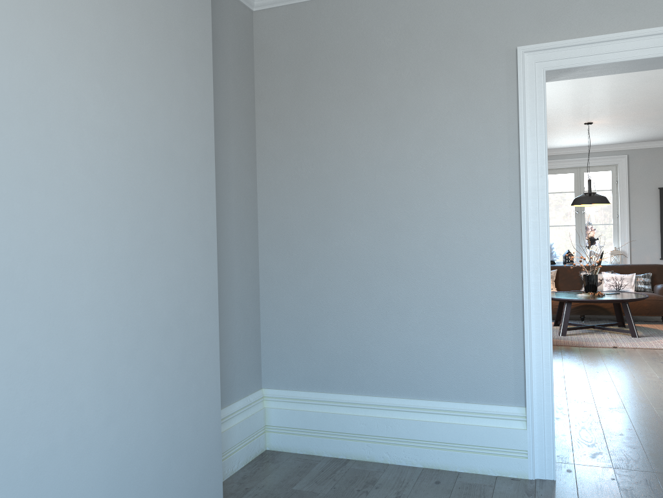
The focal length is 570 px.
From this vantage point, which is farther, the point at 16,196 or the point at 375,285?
the point at 375,285

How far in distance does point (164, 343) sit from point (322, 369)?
1.36m

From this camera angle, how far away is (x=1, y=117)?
1555mm

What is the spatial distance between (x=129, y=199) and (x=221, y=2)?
5.40 feet

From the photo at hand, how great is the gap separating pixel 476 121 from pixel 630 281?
658 centimetres

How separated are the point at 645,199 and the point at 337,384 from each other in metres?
7.81

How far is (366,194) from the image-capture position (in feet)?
10.7

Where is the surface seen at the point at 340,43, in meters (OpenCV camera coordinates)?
(0.05, -1.16, 3.31)

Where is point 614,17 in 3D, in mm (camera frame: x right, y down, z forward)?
(1384, -1109, 2804)

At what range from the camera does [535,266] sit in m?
2.92

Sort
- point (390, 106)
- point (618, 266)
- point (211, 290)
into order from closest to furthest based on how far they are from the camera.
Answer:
1. point (211, 290)
2. point (390, 106)
3. point (618, 266)

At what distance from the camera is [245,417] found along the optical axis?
3239 millimetres

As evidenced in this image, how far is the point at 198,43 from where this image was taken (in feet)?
8.03

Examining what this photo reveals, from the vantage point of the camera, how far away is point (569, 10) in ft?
9.43

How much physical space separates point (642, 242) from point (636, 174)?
1.09 metres

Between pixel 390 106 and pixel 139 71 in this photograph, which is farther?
pixel 390 106

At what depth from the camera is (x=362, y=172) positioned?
3.26 meters

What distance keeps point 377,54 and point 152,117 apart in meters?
1.54

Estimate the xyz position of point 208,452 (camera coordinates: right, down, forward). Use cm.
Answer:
(-53, 88, 244)

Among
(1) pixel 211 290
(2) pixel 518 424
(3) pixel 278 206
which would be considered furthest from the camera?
(3) pixel 278 206

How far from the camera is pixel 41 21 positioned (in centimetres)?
169

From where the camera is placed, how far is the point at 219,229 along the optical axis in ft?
10.1

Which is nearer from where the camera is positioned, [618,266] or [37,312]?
[37,312]
